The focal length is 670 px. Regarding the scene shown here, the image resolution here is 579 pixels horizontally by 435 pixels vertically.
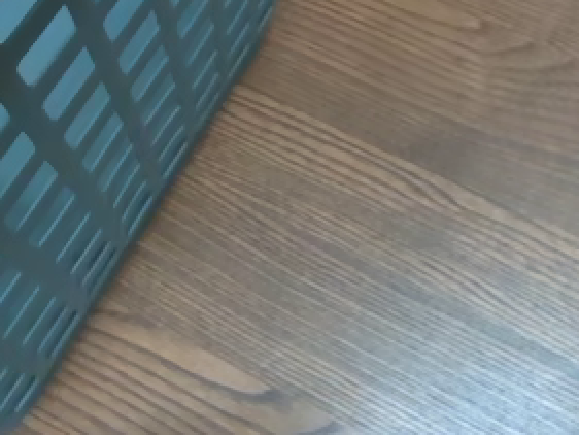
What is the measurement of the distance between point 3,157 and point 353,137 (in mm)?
249

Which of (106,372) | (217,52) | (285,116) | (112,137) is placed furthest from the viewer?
(285,116)

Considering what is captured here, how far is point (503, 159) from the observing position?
417 millimetres

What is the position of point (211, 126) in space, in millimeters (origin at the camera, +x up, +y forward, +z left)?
(58, 435, 49)

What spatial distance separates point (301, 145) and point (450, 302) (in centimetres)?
13.4

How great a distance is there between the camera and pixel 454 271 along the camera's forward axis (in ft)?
1.29

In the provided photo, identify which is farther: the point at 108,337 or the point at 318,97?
the point at 318,97

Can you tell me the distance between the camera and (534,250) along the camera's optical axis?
0.40 meters

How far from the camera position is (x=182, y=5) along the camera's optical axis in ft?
0.93

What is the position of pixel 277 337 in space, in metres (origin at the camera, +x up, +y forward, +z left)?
(-0.068, 0.385, 0.006)

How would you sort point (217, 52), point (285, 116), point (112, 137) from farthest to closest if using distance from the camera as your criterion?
point (285, 116), point (217, 52), point (112, 137)

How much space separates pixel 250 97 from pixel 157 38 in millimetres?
168

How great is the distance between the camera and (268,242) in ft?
1.33

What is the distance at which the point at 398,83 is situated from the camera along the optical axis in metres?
0.44

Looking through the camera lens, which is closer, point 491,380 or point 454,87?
point 491,380

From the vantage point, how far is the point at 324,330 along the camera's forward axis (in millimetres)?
385

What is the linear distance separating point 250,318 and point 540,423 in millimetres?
173

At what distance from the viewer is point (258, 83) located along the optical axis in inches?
17.51

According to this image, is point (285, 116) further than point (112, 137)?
Yes

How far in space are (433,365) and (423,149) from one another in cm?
13.6

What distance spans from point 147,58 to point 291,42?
0.20 metres

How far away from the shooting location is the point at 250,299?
1.292 feet

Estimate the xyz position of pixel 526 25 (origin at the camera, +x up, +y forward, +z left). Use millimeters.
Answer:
(132, 451, -164)
